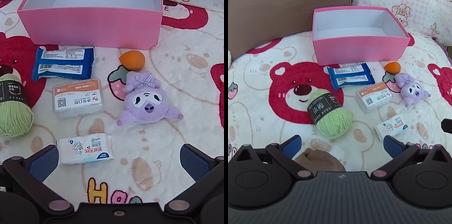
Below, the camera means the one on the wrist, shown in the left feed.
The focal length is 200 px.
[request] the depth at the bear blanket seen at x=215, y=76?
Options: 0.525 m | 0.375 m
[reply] 0.375 m
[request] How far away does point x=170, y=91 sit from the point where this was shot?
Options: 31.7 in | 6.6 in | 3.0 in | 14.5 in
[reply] 14.5 in
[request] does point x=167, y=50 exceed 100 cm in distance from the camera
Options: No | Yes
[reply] No
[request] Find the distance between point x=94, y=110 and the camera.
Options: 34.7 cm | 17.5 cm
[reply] 34.7 cm
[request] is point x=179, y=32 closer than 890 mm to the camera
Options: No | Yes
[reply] Yes
